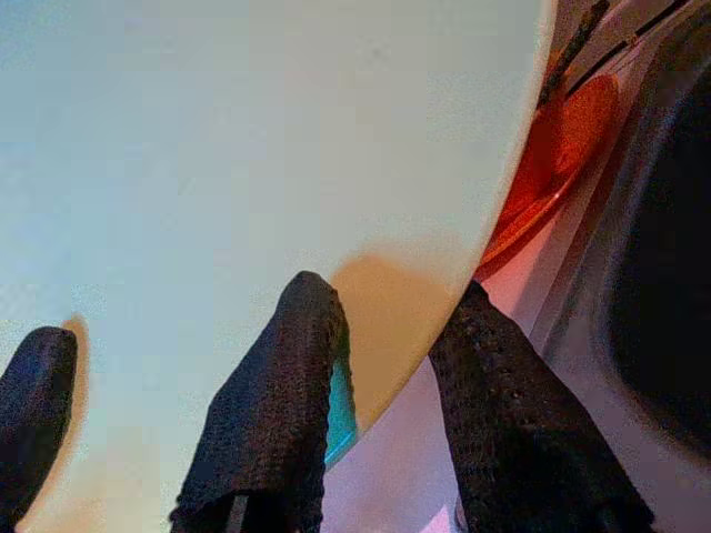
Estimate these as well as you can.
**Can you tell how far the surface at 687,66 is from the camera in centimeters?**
Roughly 31.9 centimeters.

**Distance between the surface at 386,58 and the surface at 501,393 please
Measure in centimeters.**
~9.0 centimeters

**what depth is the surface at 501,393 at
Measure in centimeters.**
Close to 6.6 centimeters.

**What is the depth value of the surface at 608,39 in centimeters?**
Roughly 44.3 centimeters from the viewpoint.

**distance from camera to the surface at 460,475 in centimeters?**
The surface at 460,475 sits about 7.4 centimeters away.

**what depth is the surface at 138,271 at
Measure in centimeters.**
15.1 centimeters.

